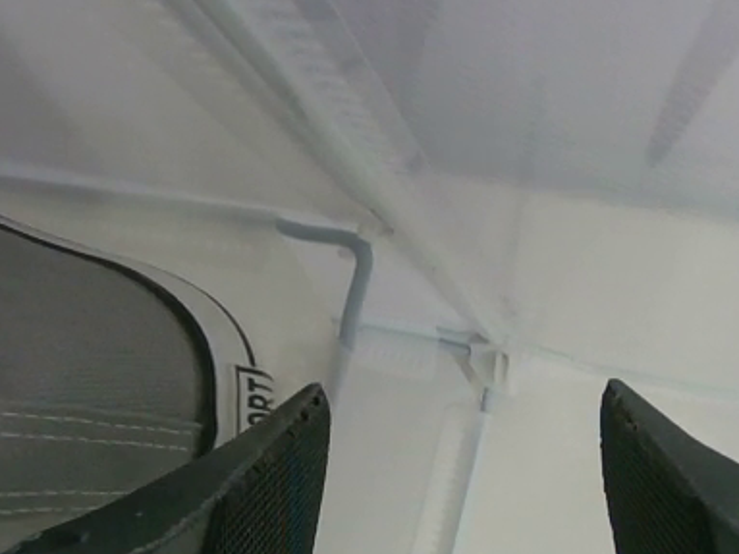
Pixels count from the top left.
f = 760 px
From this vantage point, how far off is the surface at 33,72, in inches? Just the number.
5.8
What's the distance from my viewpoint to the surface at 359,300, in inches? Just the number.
6.9
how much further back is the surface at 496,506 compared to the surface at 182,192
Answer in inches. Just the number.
4.0
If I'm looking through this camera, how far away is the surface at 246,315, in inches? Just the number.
7.1
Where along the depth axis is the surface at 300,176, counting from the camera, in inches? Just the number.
6.2
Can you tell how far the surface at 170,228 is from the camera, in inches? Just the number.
7.7
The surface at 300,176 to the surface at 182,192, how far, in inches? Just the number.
1.9
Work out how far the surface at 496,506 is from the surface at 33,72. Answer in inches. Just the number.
9.0
